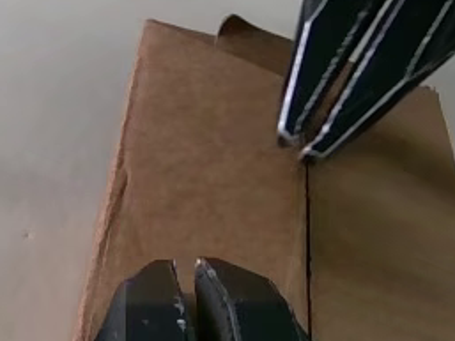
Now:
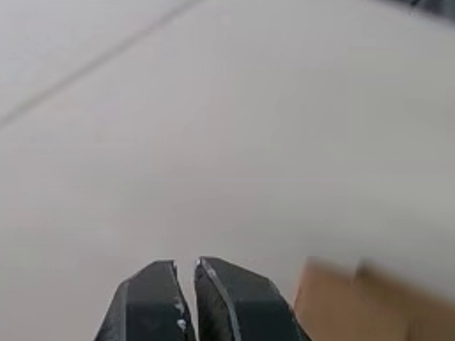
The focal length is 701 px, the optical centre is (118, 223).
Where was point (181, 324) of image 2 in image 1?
on the gripper
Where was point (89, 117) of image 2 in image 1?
out of view
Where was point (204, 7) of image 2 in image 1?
out of view
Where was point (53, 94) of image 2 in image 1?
out of view
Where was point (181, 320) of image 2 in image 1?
on the gripper
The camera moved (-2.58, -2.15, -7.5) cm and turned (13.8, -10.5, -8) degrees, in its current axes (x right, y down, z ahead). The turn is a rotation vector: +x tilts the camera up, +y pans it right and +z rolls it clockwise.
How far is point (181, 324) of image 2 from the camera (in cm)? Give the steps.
Same point in image 1: it moves with the camera, so can't triangulate
Estimated depth ≈ 7.5 cm
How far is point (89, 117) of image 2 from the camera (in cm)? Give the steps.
Same point in image 1: out of view, so can't triangulate
Estimated depth ≈ 39.3 cm
